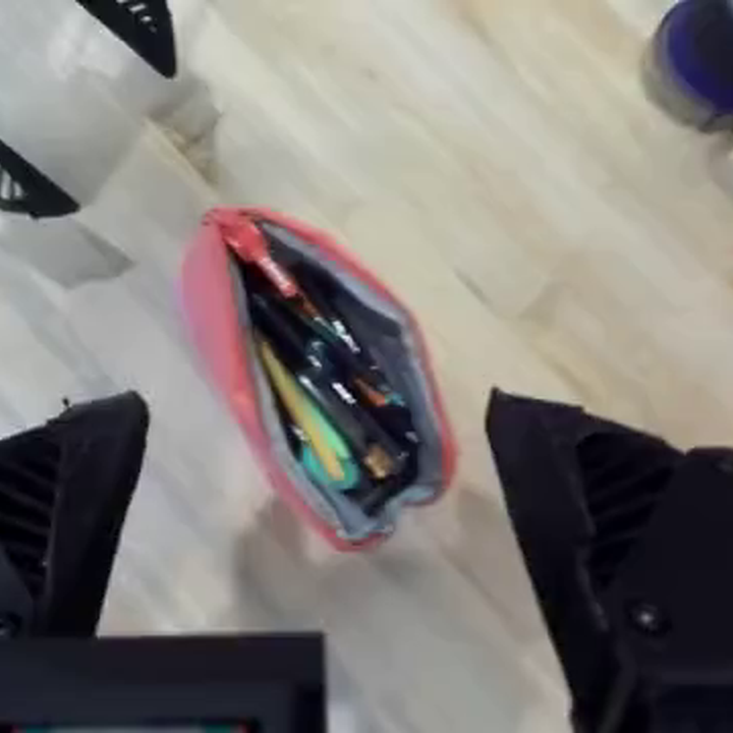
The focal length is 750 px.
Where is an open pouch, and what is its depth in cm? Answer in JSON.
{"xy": [324, 387], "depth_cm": 46.6}
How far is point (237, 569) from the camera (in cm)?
47.7
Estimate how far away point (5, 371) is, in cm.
50.6
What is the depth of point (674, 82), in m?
0.512
